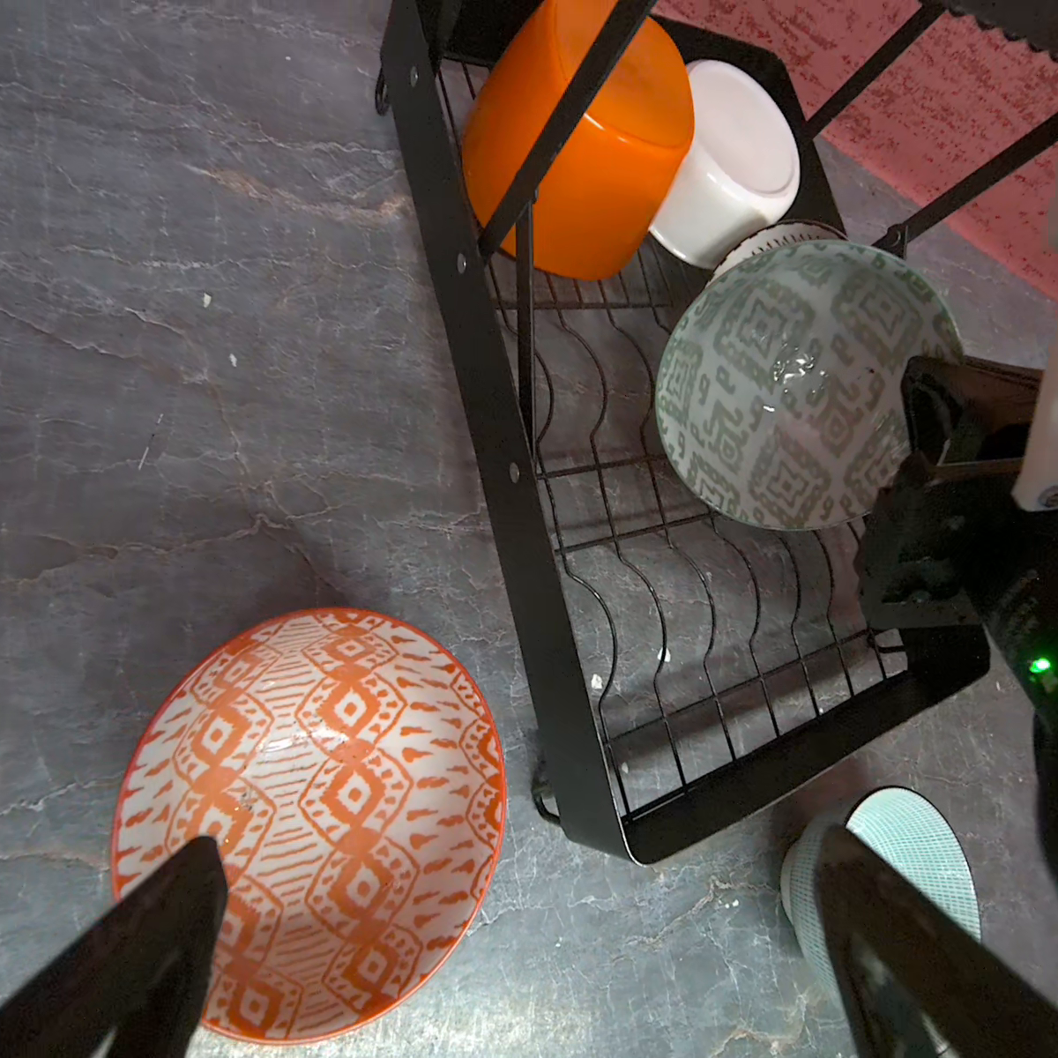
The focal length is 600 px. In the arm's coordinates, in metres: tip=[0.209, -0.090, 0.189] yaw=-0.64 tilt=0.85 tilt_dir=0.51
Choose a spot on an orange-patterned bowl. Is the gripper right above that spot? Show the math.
Orange-patterned bowl: at (311, 825)
Where the gripper would land: (342, 778)
Error right in the image ≈ -0.010 m
Error up in the image ≈ -0.015 m
Image right, in the arm's axes = (cos(yaw), sin(yaw)) = (cos(-0.64), sin(-0.64)) = (0.802, -0.597)
Image up, in the arm's axes = (-sin(yaw), cos(yaw)) = (0.597, 0.802)
Move = error right · image right + error up · image up = -0.010 · (0.802, -0.597) + (-0.015) · (0.597, 0.802) = (-0.017, -0.006) m
Target = tip + move = (0.209, -0.090) + (-0.017, -0.006) = (0.192, -0.096) m
Length of the move = √((-0.017)² + (-0.006)²) = 0.018 m
Lined up (within 0.02 m)? 0.018 < 0.02, so yes
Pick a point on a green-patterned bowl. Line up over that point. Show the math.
Green-patterned bowl: at (778, 384)
Where the gripper would land: (342, 778)
Error right in the image ≈ 0.187 m
Error up in the image ≈ 0.167 m
Image right, in the arm's axes = (cos(yaw), sin(yaw)) = (cos(-0.64), sin(-0.64)) = (0.802, -0.597)
Image up, in the arm's axes = (-sin(yaw), cos(yaw)) = (0.597, 0.802)
Move = error right · image right + error up · image up = 0.187 · (0.802, -0.597) + 0.167 · (0.597, 0.802) = (0.250, 0.022) m
Target = tip + move = (0.209, -0.090) + (0.250, 0.022) = (0.459, -0.068) m
Length of the move = √(0.250² + 0.022²) = 0.251 m
Lined up before the move (within 0.02 m)? 0.251 ≥ 0.02, so no
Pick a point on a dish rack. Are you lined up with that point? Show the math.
Dish rack: at (485, 384)
Where the gripper would land: (342, 778)
Error right in the image ≈ 0.048 m
Error up in the image ≈ 0.155 m
Image right, in the arm's axes = (cos(yaw), sin(yaw)) = (cos(-0.64), sin(-0.64)) = (0.802, -0.597)
Image up, in the arm's axes = (-sin(yaw), cos(yaw)) = (0.597, 0.802)
Move = error right · image right + error up · image up = 0.048 · (0.802, -0.597) + 0.155 · (0.597, 0.802) = (0.131, 0.096) m
Target = tip + move = (0.209, -0.090) + (0.131, 0.096) = (0.340, 0.006) m
Length of the move = √(0.131² + 0.096²) = 0.162 m
Lined up (within 0.02 m)? 0.162 ≥ 0.02, so no
